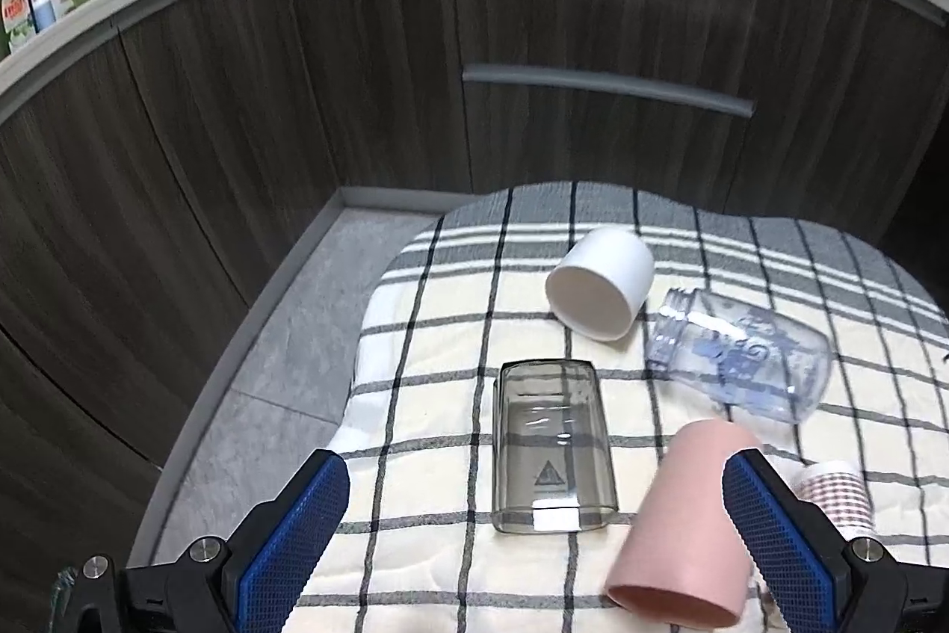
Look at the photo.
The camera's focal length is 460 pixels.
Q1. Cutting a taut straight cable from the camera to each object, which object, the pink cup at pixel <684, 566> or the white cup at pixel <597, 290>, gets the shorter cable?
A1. the pink cup

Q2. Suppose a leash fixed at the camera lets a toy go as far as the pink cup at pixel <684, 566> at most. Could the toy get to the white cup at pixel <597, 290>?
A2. no

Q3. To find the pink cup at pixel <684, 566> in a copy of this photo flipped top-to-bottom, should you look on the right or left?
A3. right

